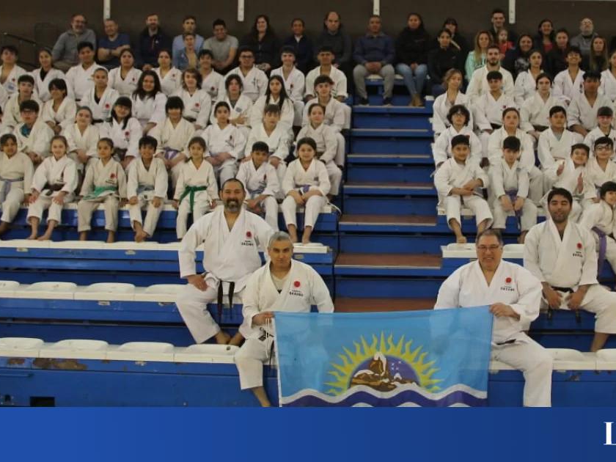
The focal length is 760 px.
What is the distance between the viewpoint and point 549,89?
7.86m

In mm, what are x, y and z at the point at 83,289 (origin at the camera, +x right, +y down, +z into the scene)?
(-1599, 417, 5560)

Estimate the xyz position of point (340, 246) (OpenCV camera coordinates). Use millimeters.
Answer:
(286, 131, 6632)

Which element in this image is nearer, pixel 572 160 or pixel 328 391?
pixel 328 391

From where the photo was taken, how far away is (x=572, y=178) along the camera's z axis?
6433mm

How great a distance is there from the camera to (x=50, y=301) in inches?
214

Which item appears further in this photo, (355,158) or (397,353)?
(355,158)

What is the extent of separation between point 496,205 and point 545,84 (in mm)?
1993

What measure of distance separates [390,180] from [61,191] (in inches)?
124

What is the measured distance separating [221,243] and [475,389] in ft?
7.13

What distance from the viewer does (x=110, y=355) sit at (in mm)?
4560

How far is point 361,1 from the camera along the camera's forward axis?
34.4 ft

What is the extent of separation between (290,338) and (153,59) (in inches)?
265

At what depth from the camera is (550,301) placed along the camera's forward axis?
4905 millimetres

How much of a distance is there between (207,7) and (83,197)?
186 inches

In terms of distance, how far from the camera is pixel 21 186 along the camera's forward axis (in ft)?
23.6

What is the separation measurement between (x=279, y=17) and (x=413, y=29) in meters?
2.12

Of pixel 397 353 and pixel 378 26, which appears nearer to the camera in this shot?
pixel 397 353

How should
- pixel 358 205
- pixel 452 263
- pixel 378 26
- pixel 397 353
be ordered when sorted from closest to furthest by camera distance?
pixel 397 353 → pixel 452 263 → pixel 358 205 → pixel 378 26

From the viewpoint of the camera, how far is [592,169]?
642 centimetres

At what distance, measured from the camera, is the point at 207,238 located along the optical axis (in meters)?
5.39

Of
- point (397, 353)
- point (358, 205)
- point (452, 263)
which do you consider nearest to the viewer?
point (397, 353)

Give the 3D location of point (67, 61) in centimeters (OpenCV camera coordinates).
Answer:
(-301, -214, 979)
